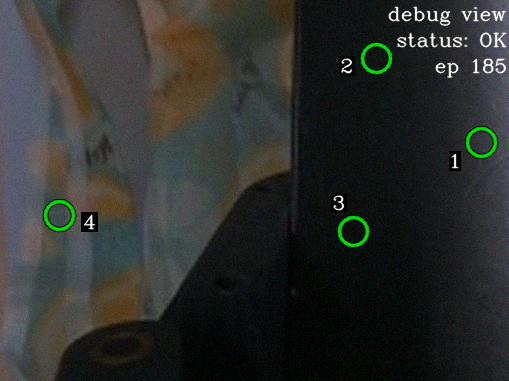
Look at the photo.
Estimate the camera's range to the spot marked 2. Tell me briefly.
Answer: I'd estimate 8.8 centimetres.
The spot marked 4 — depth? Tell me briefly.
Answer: 24.1 centimetres or so.
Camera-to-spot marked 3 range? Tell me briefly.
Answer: It's 8.5 centimetres away.
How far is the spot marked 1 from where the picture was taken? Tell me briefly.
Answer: It's 8.3 centimetres away.
